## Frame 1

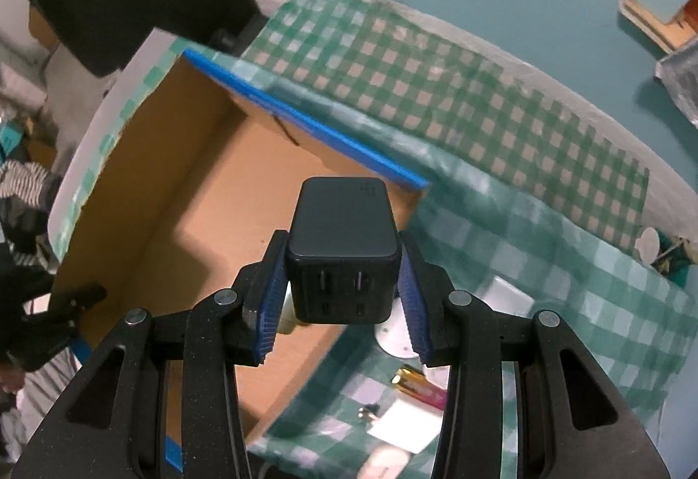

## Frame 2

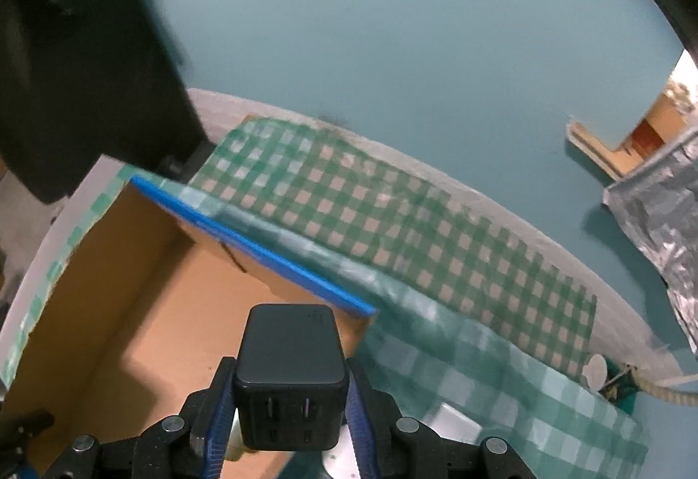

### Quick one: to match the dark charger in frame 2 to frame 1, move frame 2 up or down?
up

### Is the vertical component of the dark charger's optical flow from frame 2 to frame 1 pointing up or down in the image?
up

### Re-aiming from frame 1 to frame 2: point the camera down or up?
up

